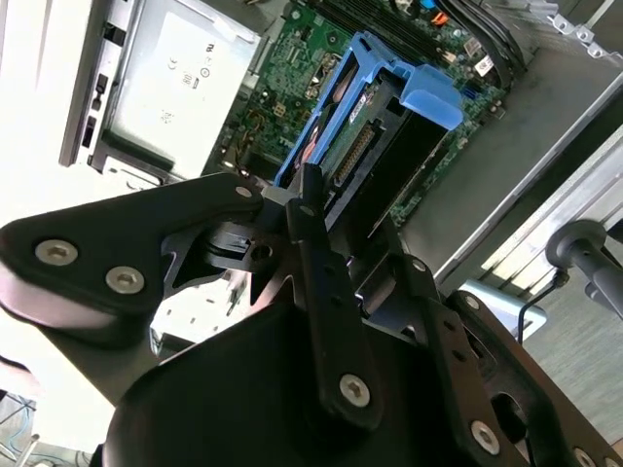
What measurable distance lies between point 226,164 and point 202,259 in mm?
345

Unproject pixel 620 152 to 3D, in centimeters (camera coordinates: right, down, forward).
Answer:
(38.7, -9.9, 47.6)

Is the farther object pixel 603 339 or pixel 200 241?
pixel 603 339

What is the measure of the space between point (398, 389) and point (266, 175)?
387 millimetres

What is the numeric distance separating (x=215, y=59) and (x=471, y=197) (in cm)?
27.0

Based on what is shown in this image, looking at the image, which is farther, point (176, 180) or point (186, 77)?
point (176, 180)

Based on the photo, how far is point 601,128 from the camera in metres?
0.283

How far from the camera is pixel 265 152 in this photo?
45.3 centimetres

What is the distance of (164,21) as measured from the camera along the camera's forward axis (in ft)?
0.840

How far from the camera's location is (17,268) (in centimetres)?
6.1

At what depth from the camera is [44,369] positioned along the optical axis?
66 millimetres

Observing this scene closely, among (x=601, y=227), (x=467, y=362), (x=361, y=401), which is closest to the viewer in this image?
(x=361, y=401)

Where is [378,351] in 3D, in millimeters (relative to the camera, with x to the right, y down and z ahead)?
(15, 27, 86)

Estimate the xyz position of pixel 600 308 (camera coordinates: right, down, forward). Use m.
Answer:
(1.398, 0.375, 1.839)

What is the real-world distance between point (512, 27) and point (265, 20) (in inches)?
9.63

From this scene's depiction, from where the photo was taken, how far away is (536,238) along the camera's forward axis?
54.5 cm

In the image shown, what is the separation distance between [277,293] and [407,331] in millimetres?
37

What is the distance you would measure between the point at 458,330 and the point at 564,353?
2.410m

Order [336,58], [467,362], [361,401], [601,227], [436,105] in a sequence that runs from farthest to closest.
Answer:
[601,227] → [336,58] → [436,105] → [467,362] → [361,401]

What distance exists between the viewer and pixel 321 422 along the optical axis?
2.43 inches

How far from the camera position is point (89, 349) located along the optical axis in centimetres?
6.6

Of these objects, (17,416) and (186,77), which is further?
(17,416)

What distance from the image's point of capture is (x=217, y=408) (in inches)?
2.36
